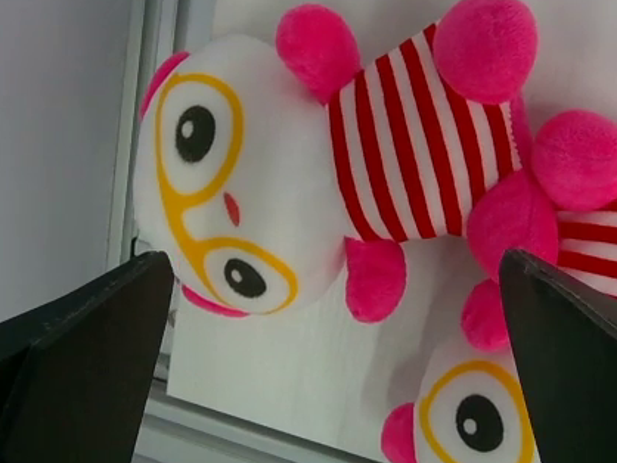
**Question:** Pick the nearer of the point at (538, 291) and the point at (487, 37).
**Answer:** The point at (538, 291).

**Question:** Please report the distance between the lens and the point at (16, 112).
**Answer:** Around 296 millimetres.

**Question:** the depth at the point at (76, 313)?
**Answer:** Around 102 millimetres.

**Question:** What depth does the camera see the point at (149, 217) at?
**Answer:** Around 242 millimetres.

